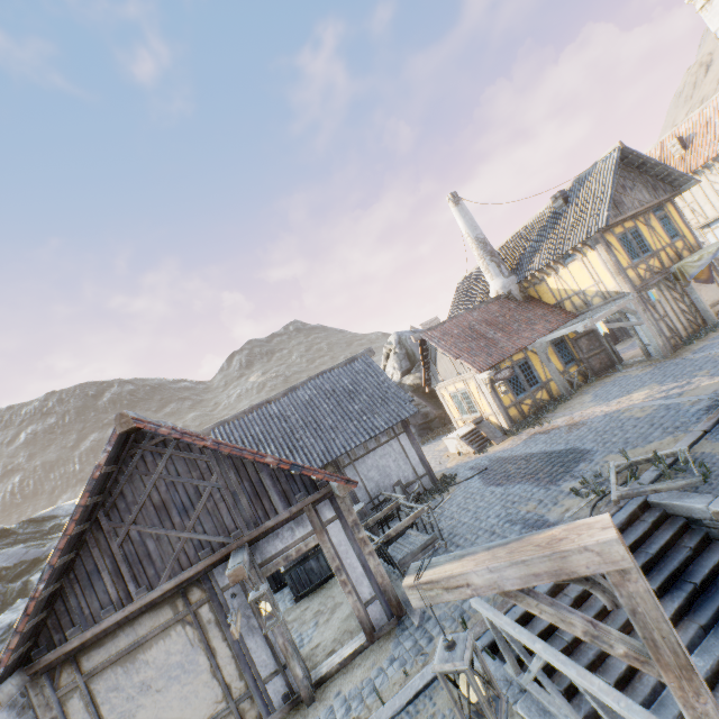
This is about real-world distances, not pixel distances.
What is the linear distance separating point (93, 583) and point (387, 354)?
22.3 m

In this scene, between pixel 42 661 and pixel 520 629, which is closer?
pixel 520 629

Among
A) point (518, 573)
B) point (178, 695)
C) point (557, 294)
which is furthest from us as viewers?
point (557, 294)

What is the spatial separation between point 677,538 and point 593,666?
9.54 ft

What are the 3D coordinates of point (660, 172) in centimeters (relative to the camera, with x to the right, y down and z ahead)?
(1379, -859, 1650)

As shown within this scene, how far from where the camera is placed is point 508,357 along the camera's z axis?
1634 centimetres

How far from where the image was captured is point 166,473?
6676 millimetres

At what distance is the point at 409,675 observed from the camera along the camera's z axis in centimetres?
590

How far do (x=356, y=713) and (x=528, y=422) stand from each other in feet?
41.3

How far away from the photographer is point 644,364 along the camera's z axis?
15336 mm

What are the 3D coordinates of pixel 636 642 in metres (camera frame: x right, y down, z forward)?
(1.75, 1.78, 2.27)

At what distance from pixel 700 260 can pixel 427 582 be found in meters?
19.0

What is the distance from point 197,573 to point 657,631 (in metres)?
6.94

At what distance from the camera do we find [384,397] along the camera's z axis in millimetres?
13906

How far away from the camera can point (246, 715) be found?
635 cm

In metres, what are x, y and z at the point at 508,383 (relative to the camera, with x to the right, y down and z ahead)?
(6.63, 1.08, 16.02)

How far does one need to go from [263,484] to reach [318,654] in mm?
3982

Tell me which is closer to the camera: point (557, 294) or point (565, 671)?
point (565, 671)

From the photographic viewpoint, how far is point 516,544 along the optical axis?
248 centimetres

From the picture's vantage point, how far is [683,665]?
2068 millimetres

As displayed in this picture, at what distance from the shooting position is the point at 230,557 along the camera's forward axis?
6168 mm

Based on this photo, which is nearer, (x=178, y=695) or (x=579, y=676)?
(x=579, y=676)

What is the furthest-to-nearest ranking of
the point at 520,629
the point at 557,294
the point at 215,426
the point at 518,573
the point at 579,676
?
the point at 557,294, the point at 215,426, the point at 520,629, the point at 579,676, the point at 518,573
